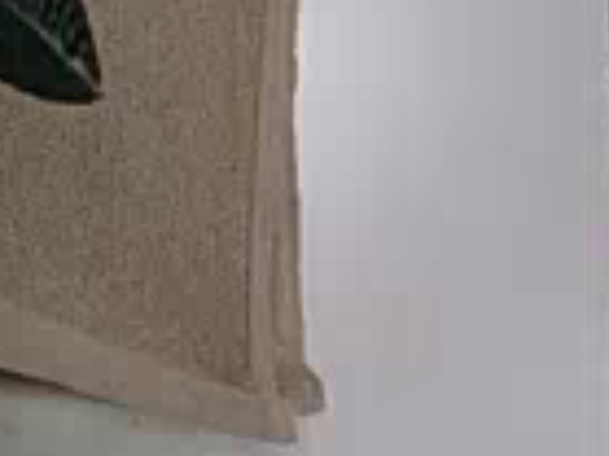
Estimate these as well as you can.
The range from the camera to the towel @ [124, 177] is 299 mm.
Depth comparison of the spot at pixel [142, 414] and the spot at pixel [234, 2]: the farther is the spot at pixel [234, 2].
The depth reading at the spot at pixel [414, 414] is 365 mm.
